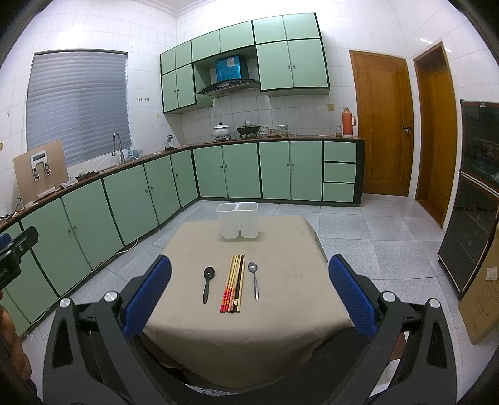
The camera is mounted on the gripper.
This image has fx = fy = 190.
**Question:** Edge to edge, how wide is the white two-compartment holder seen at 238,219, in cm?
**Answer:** 14.7

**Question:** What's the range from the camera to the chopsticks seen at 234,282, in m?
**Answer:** 0.517

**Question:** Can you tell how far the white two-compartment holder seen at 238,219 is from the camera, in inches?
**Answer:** 27.9

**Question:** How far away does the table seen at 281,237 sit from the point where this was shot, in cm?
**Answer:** 72.0

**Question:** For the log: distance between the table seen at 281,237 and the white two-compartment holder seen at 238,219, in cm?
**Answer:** 17.6

